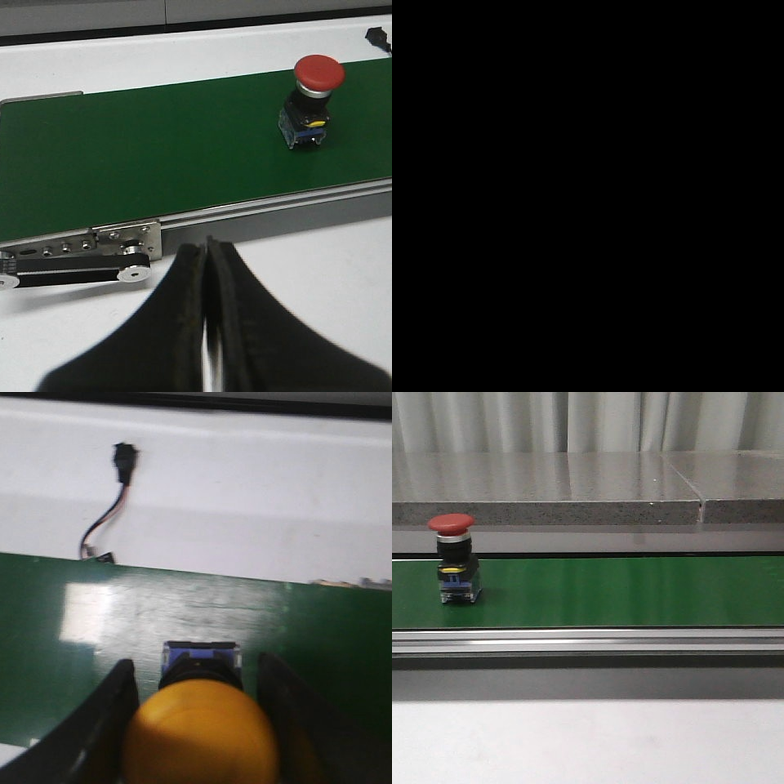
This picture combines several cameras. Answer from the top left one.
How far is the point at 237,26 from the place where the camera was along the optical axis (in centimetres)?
57.2

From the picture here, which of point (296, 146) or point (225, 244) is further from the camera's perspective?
point (296, 146)

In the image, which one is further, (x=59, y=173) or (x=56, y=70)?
(x=56, y=70)

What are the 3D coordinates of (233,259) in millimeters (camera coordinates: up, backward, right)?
(-17, -107, 10)

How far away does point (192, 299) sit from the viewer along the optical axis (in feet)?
0.287

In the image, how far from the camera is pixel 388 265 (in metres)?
0.367

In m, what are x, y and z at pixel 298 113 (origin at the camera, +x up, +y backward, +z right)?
(0.066, -0.319, 0.083)

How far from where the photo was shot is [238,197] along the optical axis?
326mm

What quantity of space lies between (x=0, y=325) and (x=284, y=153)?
0.276 meters

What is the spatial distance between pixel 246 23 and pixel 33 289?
0.448 meters

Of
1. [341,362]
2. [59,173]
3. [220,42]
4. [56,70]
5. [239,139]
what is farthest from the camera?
[220,42]

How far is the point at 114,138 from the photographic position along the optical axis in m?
0.359

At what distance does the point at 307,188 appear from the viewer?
0.330 m

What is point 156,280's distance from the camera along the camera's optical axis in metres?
0.363

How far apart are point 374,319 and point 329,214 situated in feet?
0.337

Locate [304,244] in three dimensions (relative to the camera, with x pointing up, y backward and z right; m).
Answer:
(-0.046, -0.378, 0.102)

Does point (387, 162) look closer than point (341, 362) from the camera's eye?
No

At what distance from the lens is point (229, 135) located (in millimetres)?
363

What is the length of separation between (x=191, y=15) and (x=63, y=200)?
0.353 metres

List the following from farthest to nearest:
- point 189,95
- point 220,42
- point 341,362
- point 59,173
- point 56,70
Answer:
point 220,42 > point 56,70 > point 189,95 > point 59,173 > point 341,362

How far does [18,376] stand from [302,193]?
26.3 centimetres

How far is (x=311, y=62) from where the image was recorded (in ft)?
0.964

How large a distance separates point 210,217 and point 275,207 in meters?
0.056
